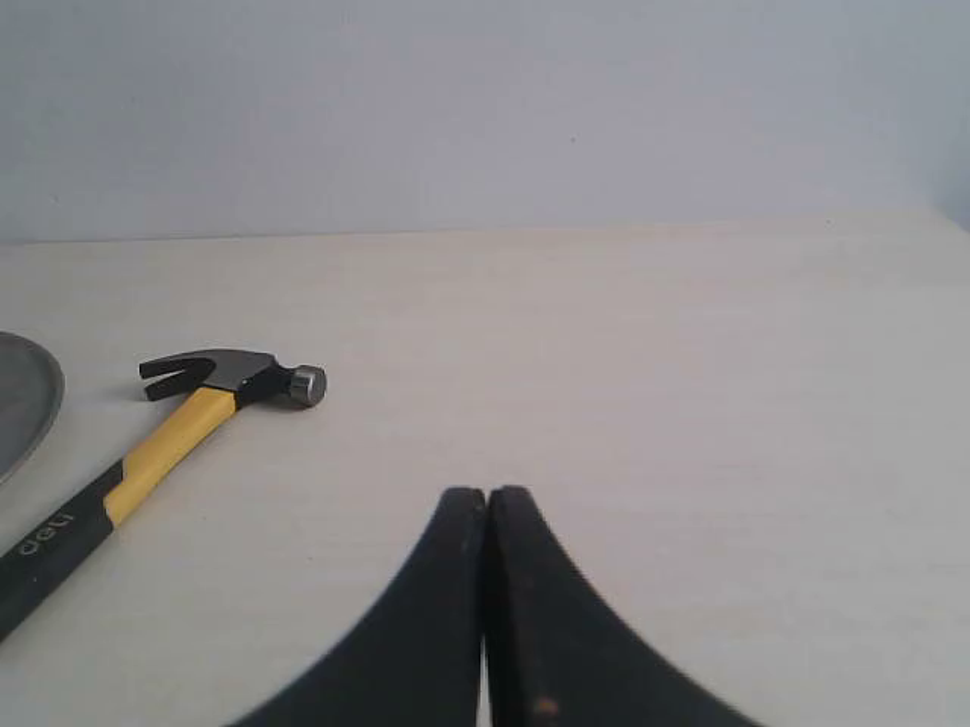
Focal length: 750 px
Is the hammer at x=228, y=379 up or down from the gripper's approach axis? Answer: down
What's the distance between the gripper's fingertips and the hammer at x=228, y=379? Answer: 36.4 centimetres
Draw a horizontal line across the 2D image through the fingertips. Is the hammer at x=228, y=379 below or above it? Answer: above
